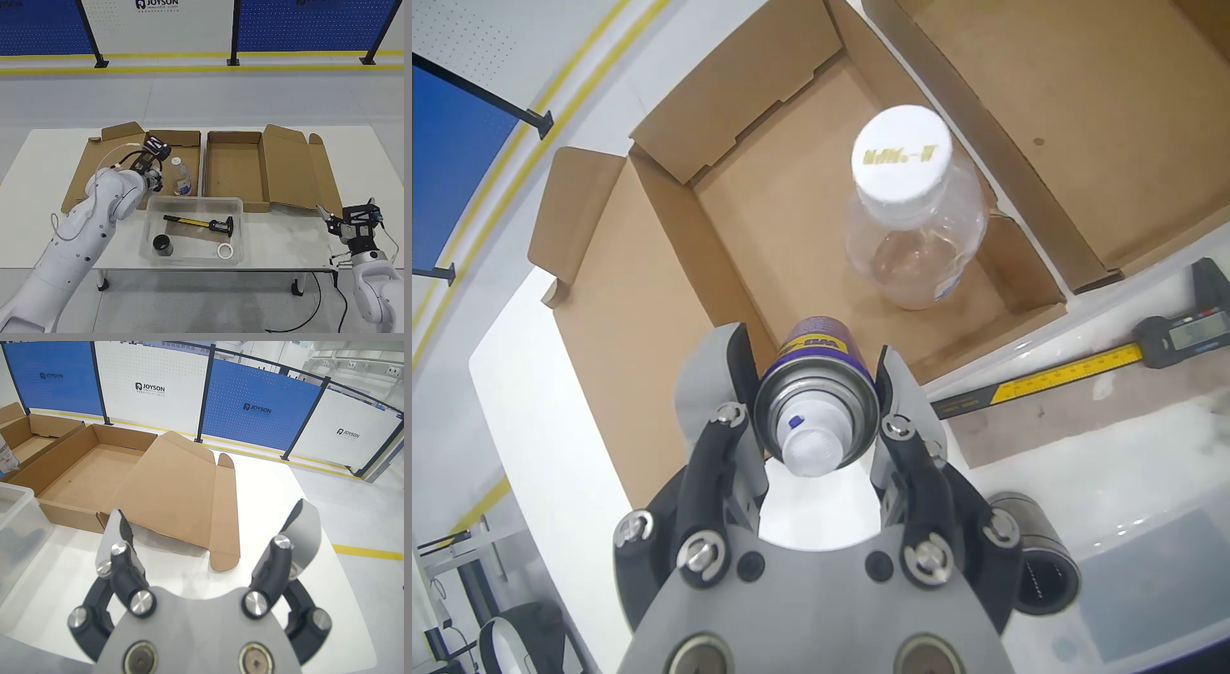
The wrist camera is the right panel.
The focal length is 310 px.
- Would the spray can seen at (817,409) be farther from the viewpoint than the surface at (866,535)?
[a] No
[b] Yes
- [a]
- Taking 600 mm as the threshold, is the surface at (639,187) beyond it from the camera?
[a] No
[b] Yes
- [a]
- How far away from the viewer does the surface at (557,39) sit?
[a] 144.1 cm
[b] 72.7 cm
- [a]
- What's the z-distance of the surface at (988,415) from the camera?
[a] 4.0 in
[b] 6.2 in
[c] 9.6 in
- [c]
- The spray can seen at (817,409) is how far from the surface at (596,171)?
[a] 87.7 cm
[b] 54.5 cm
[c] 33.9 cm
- [c]
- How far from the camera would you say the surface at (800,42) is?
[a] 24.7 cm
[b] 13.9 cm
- [a]
